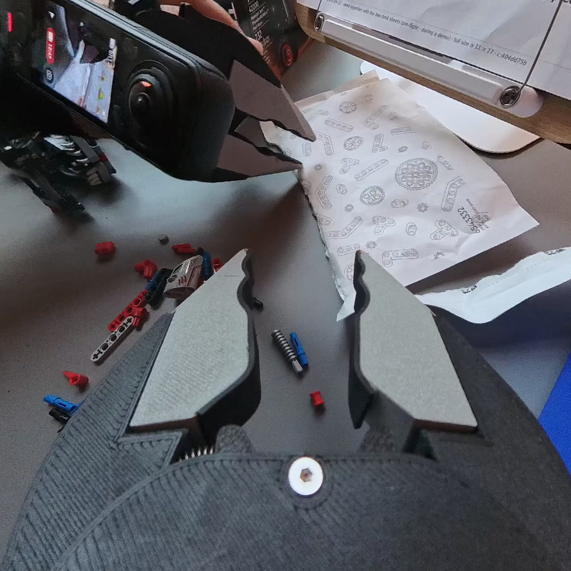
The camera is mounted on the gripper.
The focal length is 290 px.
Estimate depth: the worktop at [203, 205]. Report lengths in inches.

It's about 11.1 inches away.

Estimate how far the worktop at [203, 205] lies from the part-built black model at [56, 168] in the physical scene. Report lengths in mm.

Roughly 151 millimetres.

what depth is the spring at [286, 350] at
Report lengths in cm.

Estimated at 19.3 centimetres.

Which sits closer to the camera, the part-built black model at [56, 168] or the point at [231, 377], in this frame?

Going with the point at [231, 377].

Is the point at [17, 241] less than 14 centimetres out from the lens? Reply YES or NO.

NO

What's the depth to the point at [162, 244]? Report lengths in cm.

It's about 26.7 centimetres away.

